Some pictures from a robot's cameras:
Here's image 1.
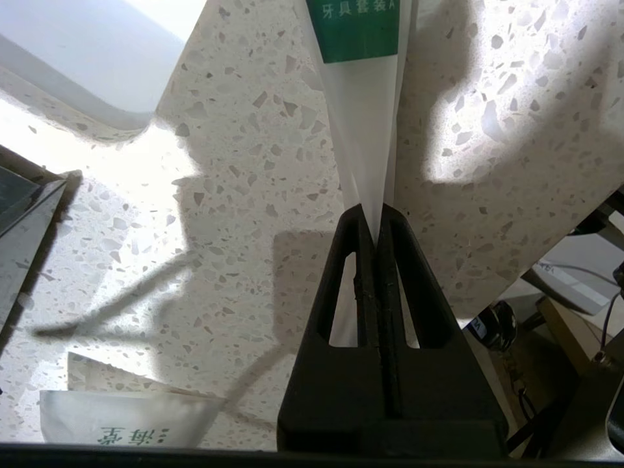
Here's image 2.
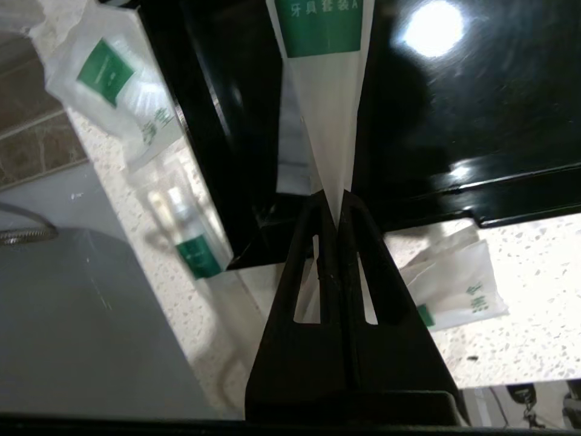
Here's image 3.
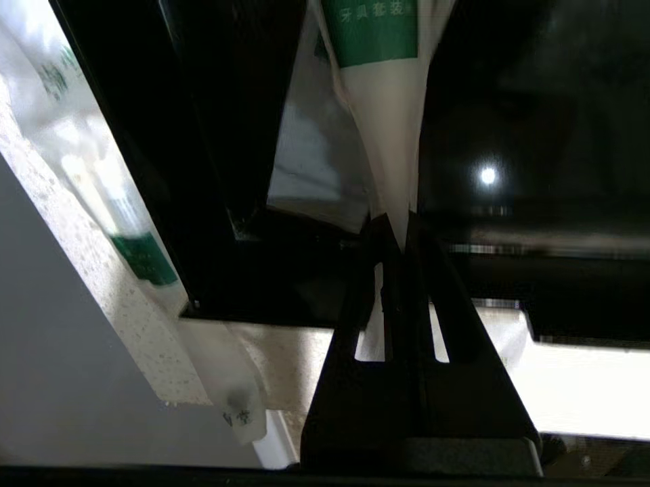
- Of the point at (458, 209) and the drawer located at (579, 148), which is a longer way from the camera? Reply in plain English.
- Between the point at (458, 209) and the drawer located at (579, 148), the object deeper in the scene is the point at (458, 209).
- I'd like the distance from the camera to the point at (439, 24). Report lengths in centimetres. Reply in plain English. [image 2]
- The point at (439, 24) appears at a camera distance of 19.5 cm.
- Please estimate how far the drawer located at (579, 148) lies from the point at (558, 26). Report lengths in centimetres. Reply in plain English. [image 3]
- The distance of the drawer located at (579, 148) from the point at (558, 26) is about 4.3 cm.
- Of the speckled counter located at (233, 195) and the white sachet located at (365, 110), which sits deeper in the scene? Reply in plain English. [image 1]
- Seen from the camera, of the speckled counter located at (233, 195) and the white sachet located at (365, 110) the further one is the speckled counter.
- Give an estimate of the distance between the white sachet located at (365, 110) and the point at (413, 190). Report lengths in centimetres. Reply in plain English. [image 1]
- The straight-line distance between the white sachet located at (365, 110) and the point at (413, 190) is 3.1 cm.
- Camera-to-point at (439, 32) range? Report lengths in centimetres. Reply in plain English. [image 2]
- The camera is separated from the point at (439, 32) by 19.6 cm.
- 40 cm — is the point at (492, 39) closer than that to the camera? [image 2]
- Yes.
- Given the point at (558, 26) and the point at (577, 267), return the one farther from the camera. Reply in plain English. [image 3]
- Of the point at (558, 26) and the point at (577, 267), the one with the larger depth is the point at (577, 267).
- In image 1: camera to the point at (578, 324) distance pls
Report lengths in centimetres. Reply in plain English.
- The distance between the lens and the point at (578, 324) is 93.1 cm.
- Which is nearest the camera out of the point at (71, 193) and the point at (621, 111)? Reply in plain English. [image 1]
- When the point at (71, 193) and the point at (621, 111) are compared by distance to the camera, the closer is the point at (621, 111).
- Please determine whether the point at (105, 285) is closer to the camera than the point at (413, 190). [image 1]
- No.
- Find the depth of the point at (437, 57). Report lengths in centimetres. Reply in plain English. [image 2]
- The point at (437, 57) sits 20.1 cm from the camera.
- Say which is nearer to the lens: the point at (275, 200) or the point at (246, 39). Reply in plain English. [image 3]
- Between the point at (275, 200) and the point at (246, 39), the one closer to the camera is the point at (246, 39).
